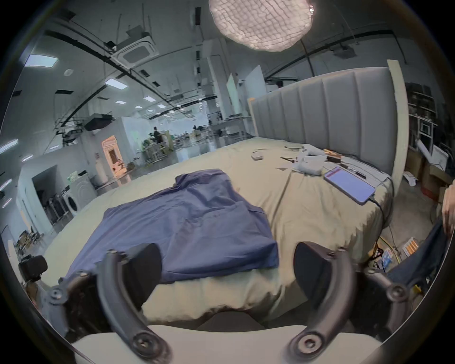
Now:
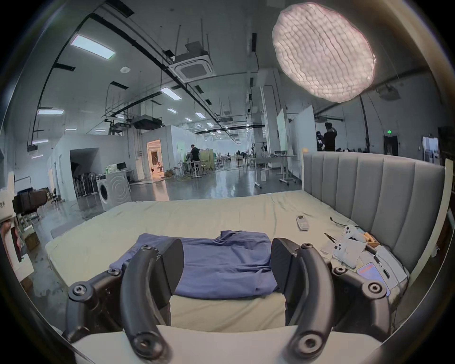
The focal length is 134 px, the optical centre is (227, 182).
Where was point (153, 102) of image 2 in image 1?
[100, 99]
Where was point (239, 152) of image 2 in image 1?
[195, 127]
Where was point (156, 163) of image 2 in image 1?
[115, 161]
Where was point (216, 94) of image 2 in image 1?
[163, 74]
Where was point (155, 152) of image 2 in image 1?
[112, 150]
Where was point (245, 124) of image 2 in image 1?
[197, 98]
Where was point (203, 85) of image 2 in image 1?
[148, 68]
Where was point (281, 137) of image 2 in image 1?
[234, 102]
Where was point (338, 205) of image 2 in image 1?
[291, 137]
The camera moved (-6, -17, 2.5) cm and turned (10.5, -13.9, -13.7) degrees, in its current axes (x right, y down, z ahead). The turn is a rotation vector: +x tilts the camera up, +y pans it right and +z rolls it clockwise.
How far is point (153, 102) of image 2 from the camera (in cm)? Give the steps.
Same point in image 1: (100, 99)
Lens distortion: too large to triangulate
Depth ~ 619.7 cm
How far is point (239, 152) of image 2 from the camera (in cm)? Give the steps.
Same point in image 1: (195, 127)
Lens distortion: small
Corrected for the turn = (195, 127) rotated by (-10.5, 13.9, 13.7) degrees = (239, 153)
Disparity in y = 153 - 152 = 1 px, too small to triangulate
Depth ~ 745.0 cm
